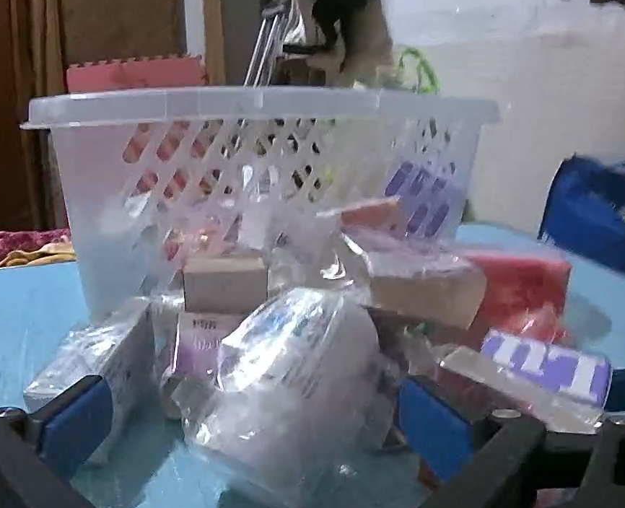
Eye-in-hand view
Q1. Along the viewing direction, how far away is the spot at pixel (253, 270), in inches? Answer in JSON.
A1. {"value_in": 9.1}

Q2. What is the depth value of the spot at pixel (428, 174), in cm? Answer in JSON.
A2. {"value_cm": 32.0}

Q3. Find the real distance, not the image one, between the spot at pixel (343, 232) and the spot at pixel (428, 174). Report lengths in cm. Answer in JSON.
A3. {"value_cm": 10.0}

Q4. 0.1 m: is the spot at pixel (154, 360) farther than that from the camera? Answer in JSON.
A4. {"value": true}

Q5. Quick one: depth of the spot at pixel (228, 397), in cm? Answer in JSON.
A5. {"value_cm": 14.6}

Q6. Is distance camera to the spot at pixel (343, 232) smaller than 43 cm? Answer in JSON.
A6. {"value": true}

